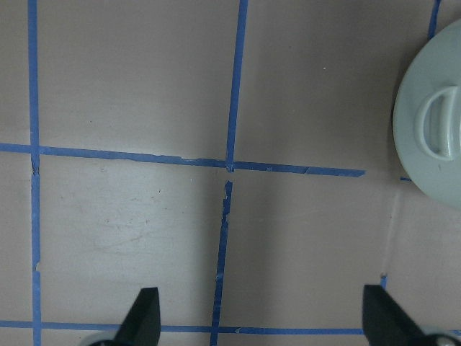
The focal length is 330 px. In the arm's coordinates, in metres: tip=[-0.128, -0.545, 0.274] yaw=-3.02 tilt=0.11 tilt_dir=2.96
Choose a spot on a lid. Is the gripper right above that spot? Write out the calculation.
Lid: at (428, 102)
Going straight down, the gripper lands at: (221, 187)
Error right in the image ~ 0.193 m
Error up in the image ~ 0.098 m
Image right, in the arm's axes = (cos(yaw), sin(yaw)) = (cos(-3.02), sin(-3.02)) = (-0.993, -0.121)
Image up, in the arm's axes = (-sin(yaw), cos(yaw)) = (0.121, -0.993)
Move = error right * image right + error up * image up = 0.193 * (-0.993, -0.121) + 0.098 * (0.121, -0.993) = (-0.180, -0.121) m
New position = tip + move = (-0.128, -0.545) + (-0.180, -0.121) = (-0.308, -0.666) m
Distance to move = sqrt((-0.180)**2 + (-0.121)**2) = 0.217 m
Lined up (within 0.02 m)? 0.217 >= 0.02, so no
